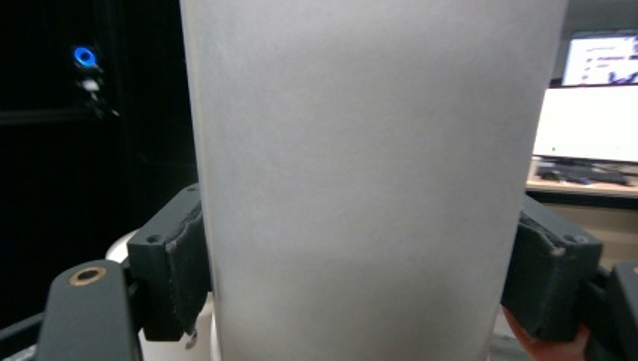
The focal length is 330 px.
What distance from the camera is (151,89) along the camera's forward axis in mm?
1379

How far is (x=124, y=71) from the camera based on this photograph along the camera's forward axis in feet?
4.272

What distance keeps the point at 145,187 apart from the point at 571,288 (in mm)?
1587

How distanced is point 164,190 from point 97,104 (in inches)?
17.00

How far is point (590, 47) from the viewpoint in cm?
375.4

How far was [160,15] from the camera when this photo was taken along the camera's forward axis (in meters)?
1.320

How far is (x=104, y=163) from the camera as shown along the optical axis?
52.37 inches

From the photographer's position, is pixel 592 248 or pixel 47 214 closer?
pixel 592 248

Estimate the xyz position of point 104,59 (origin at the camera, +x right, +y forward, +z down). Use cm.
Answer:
(-83.3, 126.7, -47.2)

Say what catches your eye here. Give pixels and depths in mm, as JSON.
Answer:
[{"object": "lit monitor", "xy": [595, 97], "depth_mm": 1509}]

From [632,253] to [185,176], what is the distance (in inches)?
75.02

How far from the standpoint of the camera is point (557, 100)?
1587 millimetres

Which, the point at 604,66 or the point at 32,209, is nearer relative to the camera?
the point at 32,209

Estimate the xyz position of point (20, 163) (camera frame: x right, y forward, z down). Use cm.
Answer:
(-98.9, 107.8, -5.6)

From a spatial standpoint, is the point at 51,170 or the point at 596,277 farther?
the point at 51,170

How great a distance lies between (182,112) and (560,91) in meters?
1.779

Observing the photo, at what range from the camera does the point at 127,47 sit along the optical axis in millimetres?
1320

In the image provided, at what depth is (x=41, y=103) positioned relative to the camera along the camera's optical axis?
1.132 meters
